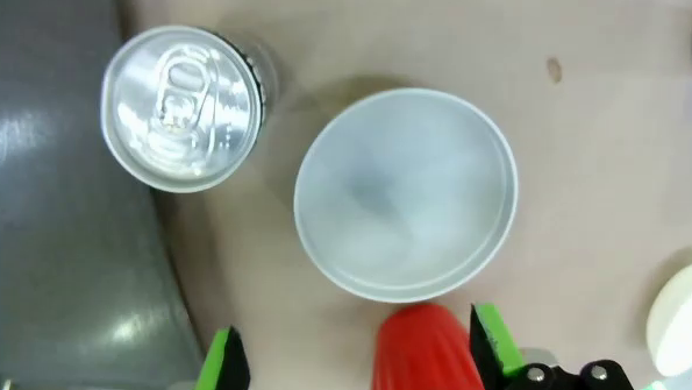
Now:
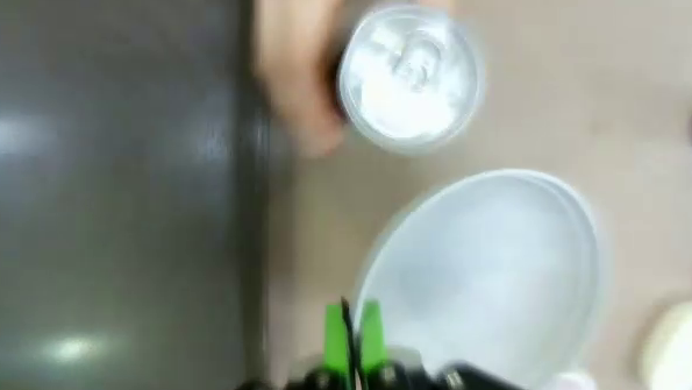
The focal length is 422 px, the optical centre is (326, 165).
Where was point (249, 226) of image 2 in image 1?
[148, 234]
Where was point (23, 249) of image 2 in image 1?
out of view
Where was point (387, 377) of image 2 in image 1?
on the gripper
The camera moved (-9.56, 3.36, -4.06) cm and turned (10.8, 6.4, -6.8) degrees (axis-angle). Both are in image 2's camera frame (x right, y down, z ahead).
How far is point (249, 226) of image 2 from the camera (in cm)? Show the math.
Match in image 1: (148, 234)
Lens distortion: too large to triangulate
Depth by eye ≈ 26.1 cm
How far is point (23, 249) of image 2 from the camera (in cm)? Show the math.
Match in image 1: out of view, so can't triangulate
Depth by eye ≈ 22.2 cm
